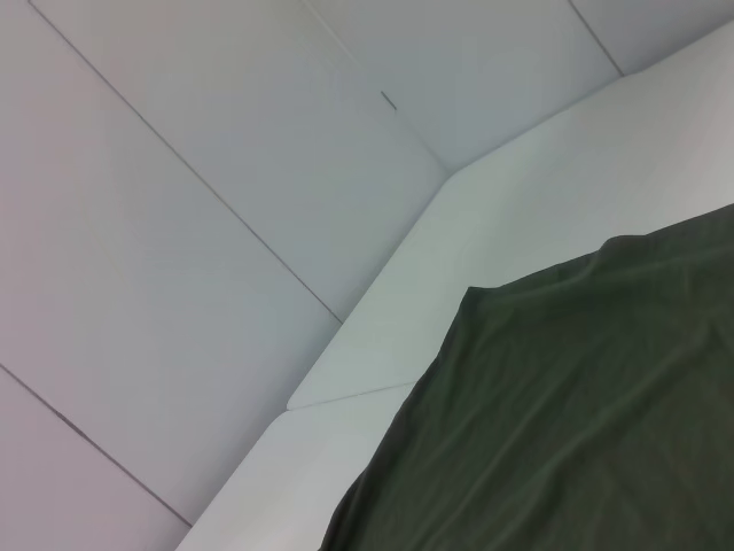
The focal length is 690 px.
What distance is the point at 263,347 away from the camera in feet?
3.570

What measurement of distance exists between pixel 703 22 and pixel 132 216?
824 millimetres

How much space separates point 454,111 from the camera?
1.231 meters

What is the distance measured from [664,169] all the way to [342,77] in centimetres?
69.4

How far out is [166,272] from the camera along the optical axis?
1.029 metres

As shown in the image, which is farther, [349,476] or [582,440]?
[349,476]

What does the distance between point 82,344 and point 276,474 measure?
1.081ft

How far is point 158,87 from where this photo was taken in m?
1.065

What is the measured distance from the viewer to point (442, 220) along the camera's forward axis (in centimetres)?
116.4

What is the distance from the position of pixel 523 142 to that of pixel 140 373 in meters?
0.703

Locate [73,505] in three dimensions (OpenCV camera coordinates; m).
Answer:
(-0.390, 0.294, 0.914)

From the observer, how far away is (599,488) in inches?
17.04

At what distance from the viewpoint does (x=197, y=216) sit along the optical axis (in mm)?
1068

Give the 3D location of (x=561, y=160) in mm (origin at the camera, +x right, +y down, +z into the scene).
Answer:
(258, -164, 958)

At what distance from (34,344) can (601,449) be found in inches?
29.72

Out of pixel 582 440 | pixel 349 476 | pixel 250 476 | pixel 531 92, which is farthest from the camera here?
pixel 531 92

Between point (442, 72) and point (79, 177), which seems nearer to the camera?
point (79, 177)

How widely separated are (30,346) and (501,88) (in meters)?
0.806

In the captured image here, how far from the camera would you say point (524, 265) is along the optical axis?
774 mm

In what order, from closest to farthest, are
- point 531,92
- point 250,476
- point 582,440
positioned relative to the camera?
1. point 582,440
2. point 250,476
3. point 531,92

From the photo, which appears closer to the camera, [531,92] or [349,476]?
[349,476]

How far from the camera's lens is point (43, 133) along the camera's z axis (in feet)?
3.176

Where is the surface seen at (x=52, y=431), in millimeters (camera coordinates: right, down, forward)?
(-419, 197, 915)
